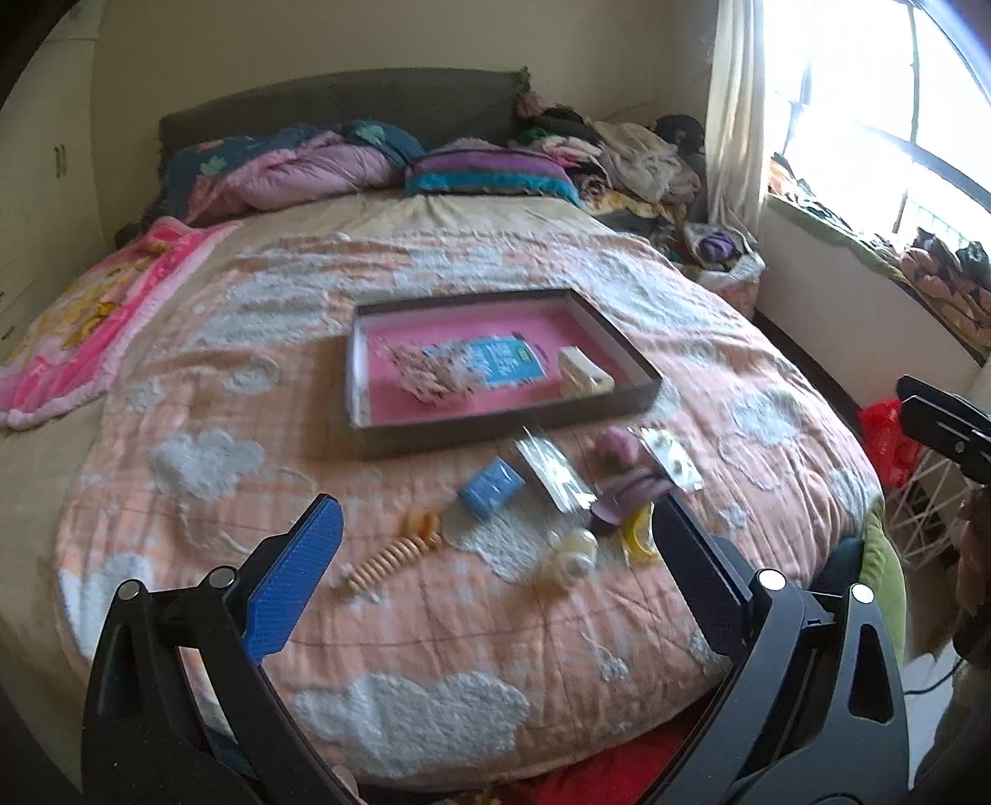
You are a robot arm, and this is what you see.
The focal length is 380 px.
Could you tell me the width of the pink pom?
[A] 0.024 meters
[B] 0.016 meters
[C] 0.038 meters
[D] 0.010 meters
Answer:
C
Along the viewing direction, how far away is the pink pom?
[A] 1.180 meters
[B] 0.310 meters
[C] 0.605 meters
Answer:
B
